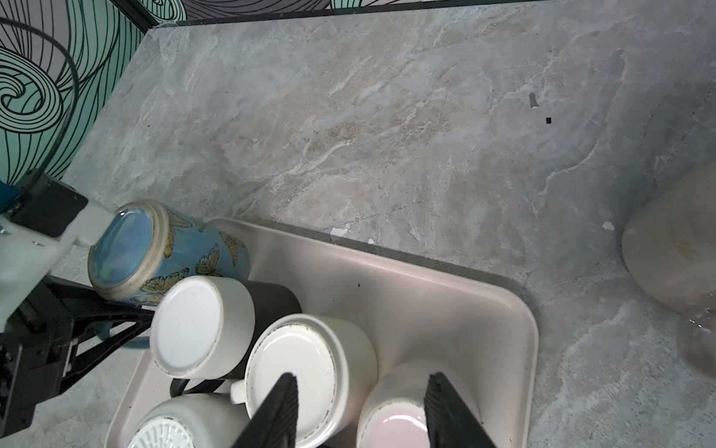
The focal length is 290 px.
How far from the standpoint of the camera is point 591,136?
0.28 meters

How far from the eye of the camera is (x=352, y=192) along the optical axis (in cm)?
33.5

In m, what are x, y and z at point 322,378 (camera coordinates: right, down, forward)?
(-0.023, 0.096, 0.197)

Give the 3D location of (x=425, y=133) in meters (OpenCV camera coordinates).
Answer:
(0.077, -0.096, 0.331)

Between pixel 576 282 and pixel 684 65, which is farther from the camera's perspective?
pixel 684 65

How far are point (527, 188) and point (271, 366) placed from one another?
0.27m

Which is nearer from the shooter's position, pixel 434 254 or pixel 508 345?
pixel 508 345

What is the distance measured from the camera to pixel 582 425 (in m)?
0.21

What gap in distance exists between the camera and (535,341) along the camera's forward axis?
8.82 inches

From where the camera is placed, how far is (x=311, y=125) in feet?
1.27

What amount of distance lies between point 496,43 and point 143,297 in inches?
17.10

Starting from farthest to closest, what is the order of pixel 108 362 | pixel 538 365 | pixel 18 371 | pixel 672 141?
pixel 108 362 → pixel 672 141 → pixel 538 365 → pixel 18 371

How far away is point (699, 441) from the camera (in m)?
0.19

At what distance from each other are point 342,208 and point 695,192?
26.6 centimetres

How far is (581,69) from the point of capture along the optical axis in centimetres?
29.9

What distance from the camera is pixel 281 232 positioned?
0.33 m

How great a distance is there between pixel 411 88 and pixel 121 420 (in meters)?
0.48

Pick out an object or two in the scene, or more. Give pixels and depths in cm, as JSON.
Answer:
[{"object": "blue mug", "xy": [166, 254], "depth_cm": 24.3}, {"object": "pink mug", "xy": [392, 434], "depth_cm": 15.6}, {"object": "upside-down black mug", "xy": [206, 321], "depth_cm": 21.6}, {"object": "tray", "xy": [381, 263], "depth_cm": 29.1}]
